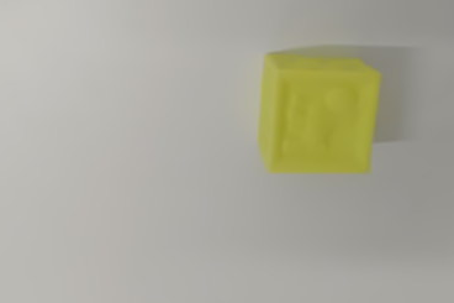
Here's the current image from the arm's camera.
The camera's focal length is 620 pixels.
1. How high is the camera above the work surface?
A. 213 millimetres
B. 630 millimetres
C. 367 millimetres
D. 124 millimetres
C. 367 millimetres
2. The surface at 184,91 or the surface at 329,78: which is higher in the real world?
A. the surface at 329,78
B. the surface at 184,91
A. the surface at 329,78
